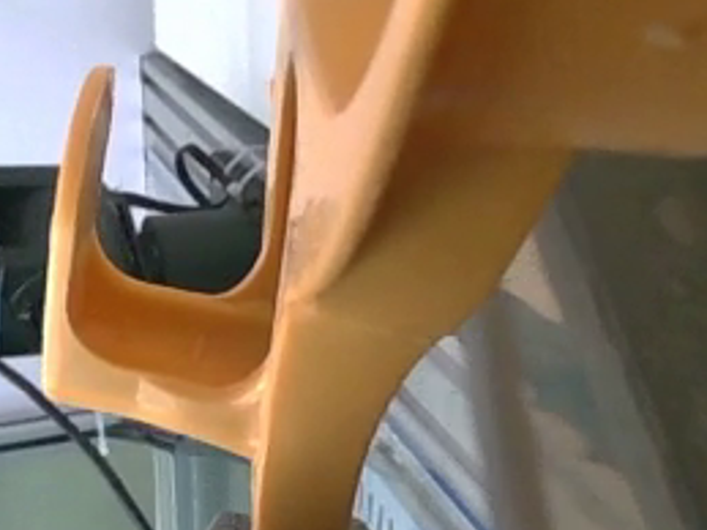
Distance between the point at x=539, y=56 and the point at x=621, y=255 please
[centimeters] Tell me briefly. The straight-line distance between the point at x=539, y=56 and the point at x=621, y=255 is 15 centimeters.
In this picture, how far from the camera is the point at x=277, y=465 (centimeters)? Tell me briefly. Seen from the camera, the point at x=277, y=465 lies at a depth of 9 centimeters.
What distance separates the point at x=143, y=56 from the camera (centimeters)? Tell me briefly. The point at x=143, y=56 has a depth from the camera of 81 centimeters.
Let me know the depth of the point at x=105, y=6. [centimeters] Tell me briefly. The camera is separated from the point at x=105, y=6 by 79 centimeters.
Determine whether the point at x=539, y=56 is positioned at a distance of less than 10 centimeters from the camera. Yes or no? yes
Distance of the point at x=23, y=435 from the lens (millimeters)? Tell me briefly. The distance from the camera to the point at x=23, y=435 is 857 millimeters.
